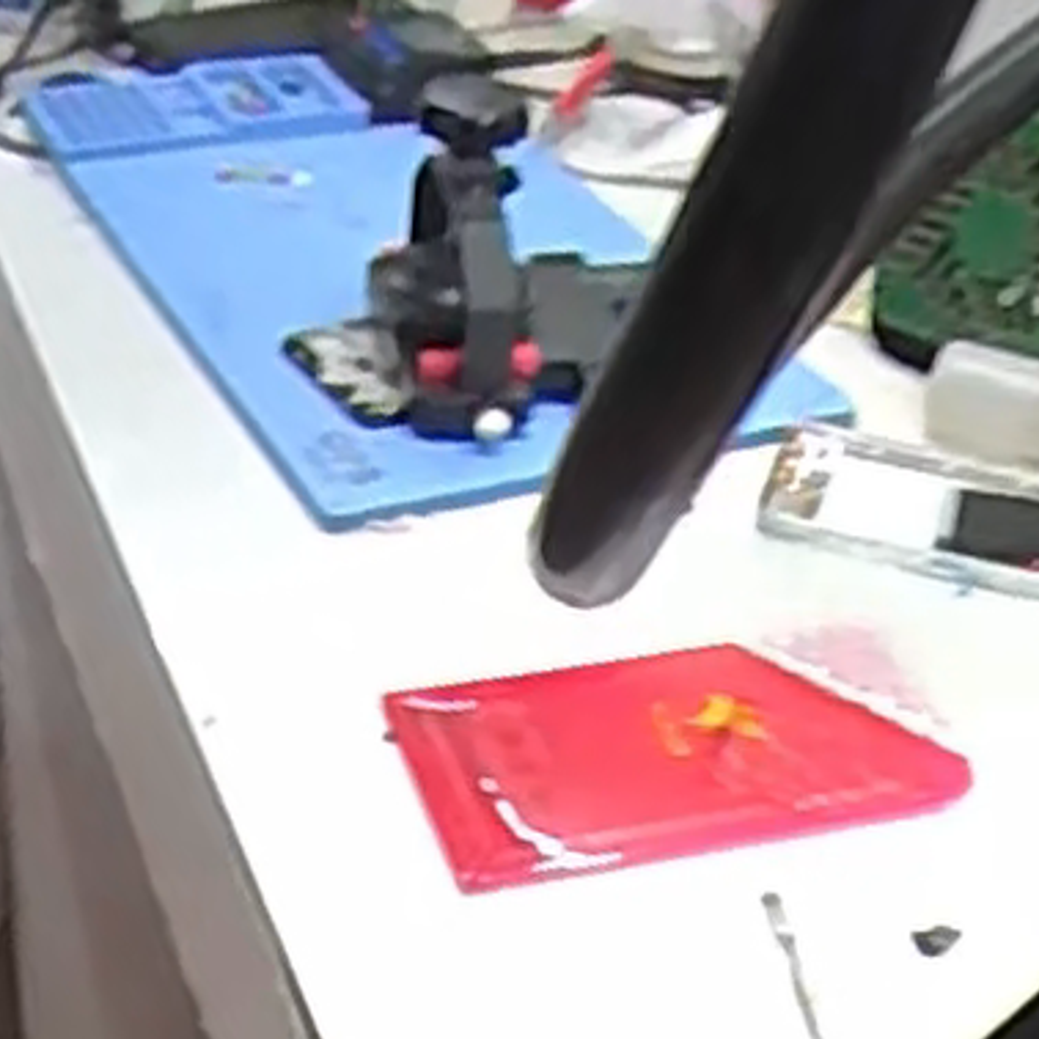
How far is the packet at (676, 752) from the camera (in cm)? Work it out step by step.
Endpoints: (437, 845), (964, 759)
Physical size ≈ 15.4 cm
Size in the image = √((964 - 437)² + (845 - 759)²) = 534 px
Focal length ≈ 1940 px
Depth = focal length · physical size / size in the image = 1940 · 15.4 / 534 = 55.9 cm
